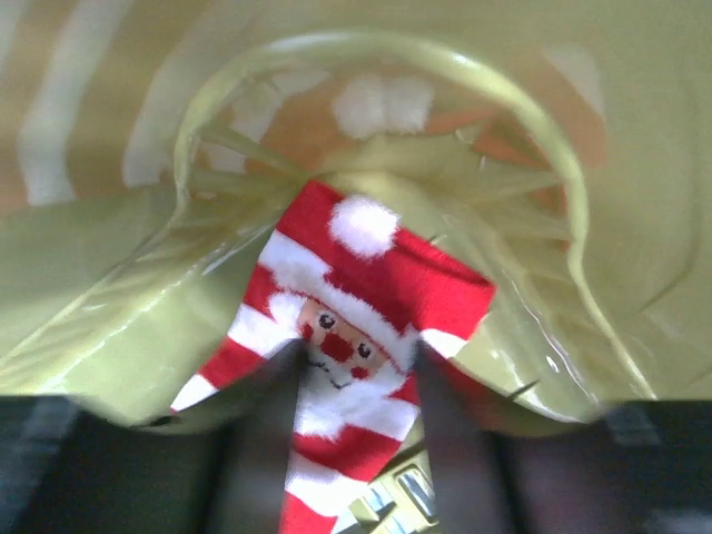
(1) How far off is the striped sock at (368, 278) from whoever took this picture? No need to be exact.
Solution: The estimated depth of the striped sock at (368, 278) from the camera is 13 centimetres.
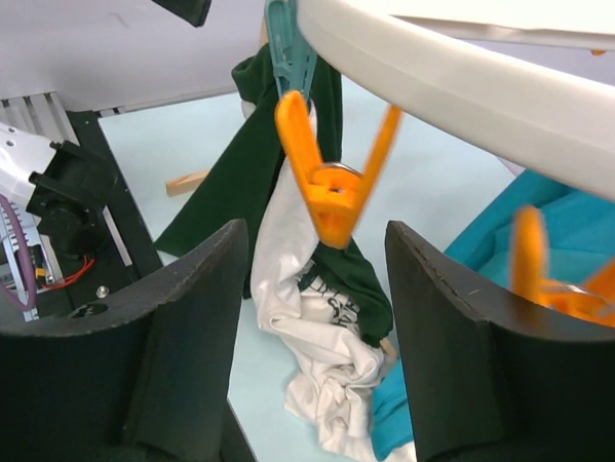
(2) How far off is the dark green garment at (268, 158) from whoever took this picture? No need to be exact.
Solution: The estimated depth of the dark green garment at (268, 158) from the camera is 43 centimetres.
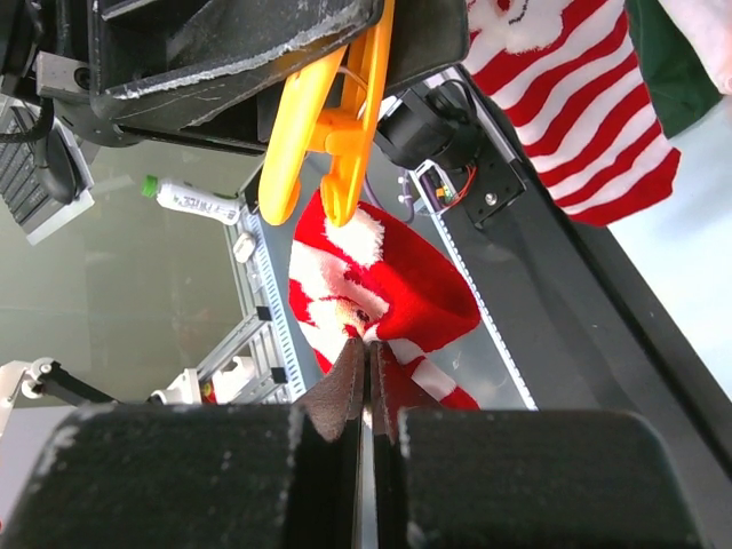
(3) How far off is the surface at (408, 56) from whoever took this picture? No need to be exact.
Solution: The estimated depth of the surface at (408, 56) from the camera is 11 centimetres.
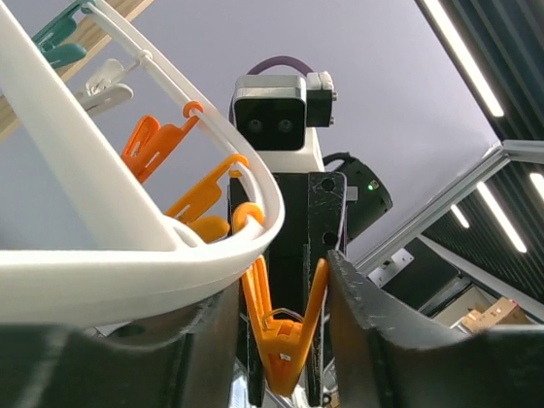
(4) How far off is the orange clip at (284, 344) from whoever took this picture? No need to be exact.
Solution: The estimated depth of the orange clip at (284, 344) from the camera is 14 centimetres.
